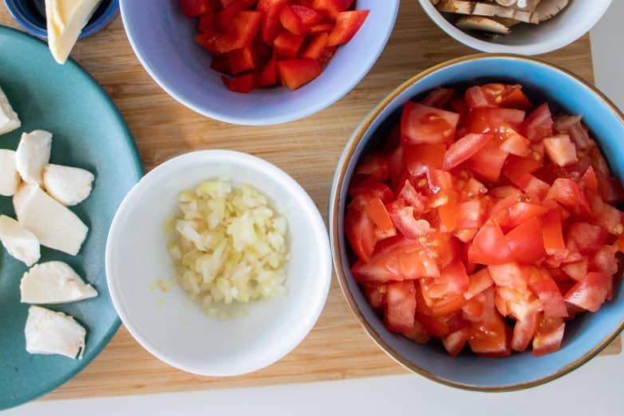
<question>Out of the small white bowl @ column 179, row 311 and the large bowl of tomato @ column 495, row 222, which is closer in? Answer in JSON.</question>
<answer>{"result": "large bowl of tomato"}</answer>
<question>Q: distance between the spot at column 246, row 322 and the small white bowl @ column 179, row 311? (Unit: centimetres) A rough figure will do. Answer in JSON.</question>
<answer>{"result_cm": 4}</answer>
<question>Camera distance of the spot at column 325, row 14? (Unit: centimetres) A rough figure will do. Answer in JSON.</question>
<answer>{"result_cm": 45}</answer>
<question>Using depth, how far is the large bowl of tomato @ column 495, row 222 from the spot at column 454, row 239? (Unit: centimetres) A rough figure will do. Answer in JSON.</question>
<answer>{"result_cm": 2}</answer>
<question>From where this photo was taken, how far away is the spot at column 246, row 322? (Unit: centimetres) A rough figure will do. Answer in JSON.</question>
<answer>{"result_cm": 47}</answer>
